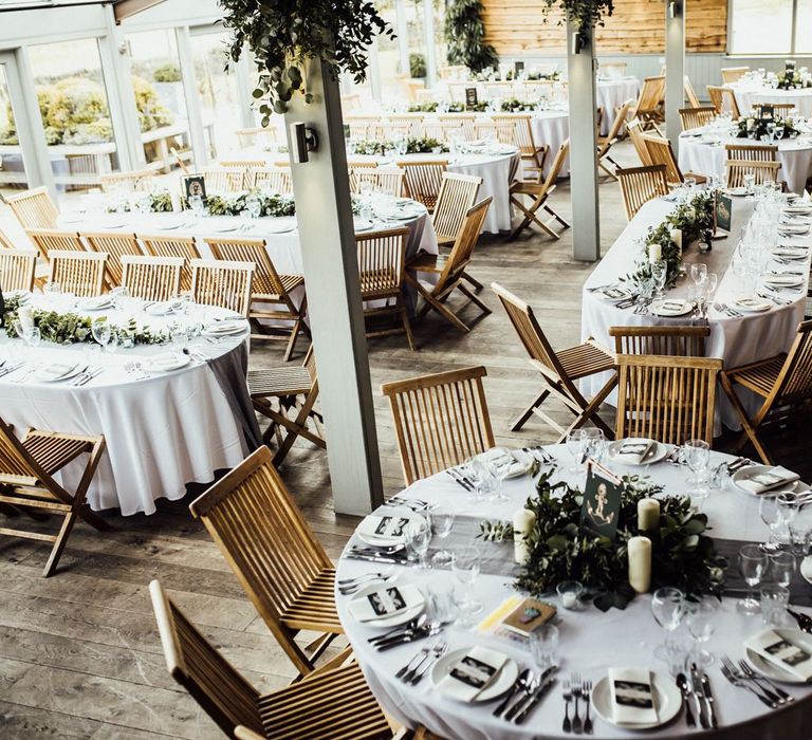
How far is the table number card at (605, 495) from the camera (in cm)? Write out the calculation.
Opposite edges: (605, 468), (596, 536)
Actual span ≈ 22.1 cm
Apparent span = √((605 − 596)² + (536 − 468)²) = 69 px
Focal length ≈ 980 px
Depth = focal length × actual span ÷ apparent span = 980 × 22.1 ÷ 69 = 313.9 cm
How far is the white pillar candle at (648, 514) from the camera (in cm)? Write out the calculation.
Opposite edges: (648, 497), (648, 531)
Actual span ≈ 10.8 cm
Apparent span = 531 − 497 = 34 px
Depth = focal length × actual span ÷ apparent span = 980 × 10.8 ÷ 34 = 311.3 cm
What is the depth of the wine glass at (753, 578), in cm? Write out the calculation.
Opposite edges: (753, 544), (751, 616)
Actual span ≈ 22.0 cm
Apparent span = √((753 − 751)² + (616 − 544)²) = 72 px
Depth = focal length × actual span ÷ apparent span = 980 × 22.0 ÷ 72 = 299.4 cm
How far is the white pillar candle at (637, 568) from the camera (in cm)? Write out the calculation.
Opposite edges: (639, 535), (639, 594)
Actual span ≈ 18.0 cm
Apparent span = 594 − 535 = 59 px
Depth = focal length × actual span ÷ apparent span = 980 × 18.0 ÷ 59 = 299.0 cm
